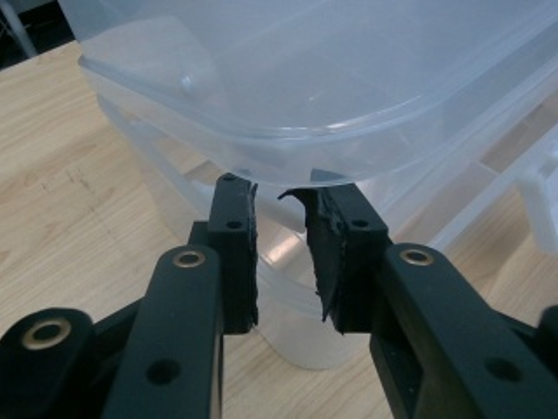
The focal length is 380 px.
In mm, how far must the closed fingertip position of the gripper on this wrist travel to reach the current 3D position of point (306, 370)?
130

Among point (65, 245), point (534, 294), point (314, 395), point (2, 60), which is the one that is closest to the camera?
point (314, 395)

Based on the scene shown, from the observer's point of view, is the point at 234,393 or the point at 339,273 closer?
the point at 339,273

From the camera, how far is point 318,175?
10.1 centimetres

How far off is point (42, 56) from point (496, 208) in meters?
0.471

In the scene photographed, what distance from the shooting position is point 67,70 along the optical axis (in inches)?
15.36

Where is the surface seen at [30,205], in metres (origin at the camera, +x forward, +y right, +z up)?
(0.279, -0.191, 0.003)

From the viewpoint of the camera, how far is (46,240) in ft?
0.852

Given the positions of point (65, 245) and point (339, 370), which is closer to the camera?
point (339, 370)

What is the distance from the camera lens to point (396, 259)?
0.080 meters

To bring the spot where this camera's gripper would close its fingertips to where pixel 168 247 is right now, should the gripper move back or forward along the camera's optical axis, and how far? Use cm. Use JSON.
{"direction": "forward", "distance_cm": 14.4}

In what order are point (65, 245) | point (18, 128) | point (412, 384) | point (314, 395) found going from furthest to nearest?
point (18, 128) > point (65, 245) > point (314, 395) > point (412, 384)

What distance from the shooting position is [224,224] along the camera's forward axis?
0.087 meters

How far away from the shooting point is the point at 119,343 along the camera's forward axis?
0.068 m

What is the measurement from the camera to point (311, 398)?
0.200 meters

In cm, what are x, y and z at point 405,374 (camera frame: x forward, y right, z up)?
(7.5, 2.5, -3.2)

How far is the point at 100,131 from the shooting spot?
0.328m

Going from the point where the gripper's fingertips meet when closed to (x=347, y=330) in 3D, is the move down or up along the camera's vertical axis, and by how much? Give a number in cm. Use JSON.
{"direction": "down", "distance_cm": 2.7}

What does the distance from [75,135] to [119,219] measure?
0.368ft

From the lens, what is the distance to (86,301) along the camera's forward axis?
23.1cm

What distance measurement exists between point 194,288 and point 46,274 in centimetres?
22.5

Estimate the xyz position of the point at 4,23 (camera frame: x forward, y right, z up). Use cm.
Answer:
(138.6, -105.8, 71.6)

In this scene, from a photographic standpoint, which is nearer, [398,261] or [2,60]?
[398,261]

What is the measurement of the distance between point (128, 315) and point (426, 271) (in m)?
0.058

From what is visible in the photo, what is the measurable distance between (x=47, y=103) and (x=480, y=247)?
393mm

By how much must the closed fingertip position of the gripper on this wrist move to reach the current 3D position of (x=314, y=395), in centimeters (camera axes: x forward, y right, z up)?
(8.9, 1.6, -9.6)

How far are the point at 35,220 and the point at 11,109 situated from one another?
15.6 cm
